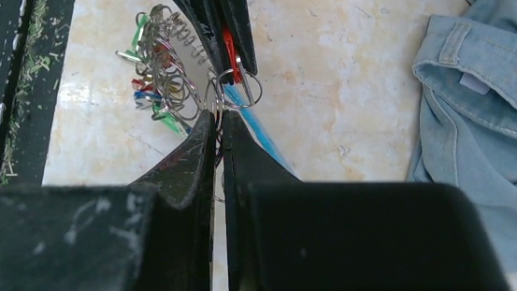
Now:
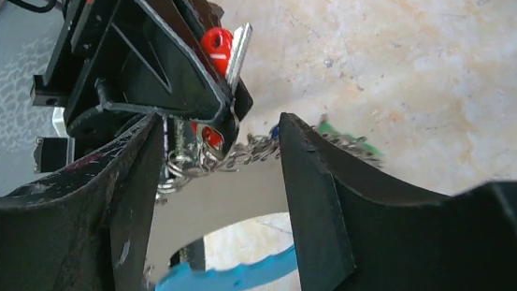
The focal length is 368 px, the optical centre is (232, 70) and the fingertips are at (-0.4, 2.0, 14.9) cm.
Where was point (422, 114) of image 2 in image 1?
[310, 82]
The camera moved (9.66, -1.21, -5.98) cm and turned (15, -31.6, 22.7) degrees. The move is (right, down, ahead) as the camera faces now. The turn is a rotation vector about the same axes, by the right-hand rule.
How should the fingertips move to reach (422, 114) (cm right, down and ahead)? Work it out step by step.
Match in image 1: (310, 82)
Lens distortion: small
With the camera's turn undone = (310, 82) rotated by (-15, 31.6, -22.7) degrees = (607, 107)
Shift in x = 607 - 422 = 185 px
Pixels from centre = 607 - 232 = 375 px
Depth = (focal length × move right - pixels from centre × move ahead) / shift = (368 × 9.66 - 375 × (-5.98)) / 185 = (3554.88 - (-2242.5)) / 185 = 5797.38 / 185 = 31.3 cm
Right of the camera ≈ 16.3 cm
Down from the camera ≈ 3.8 cm
Offset = (right, down, depth) - fingertips = (16.3, 3.8, 31.3) - (-0.4, 2.0, 14.9) = (16.7, 1.8, 16.4) cm
Between the fingers? no
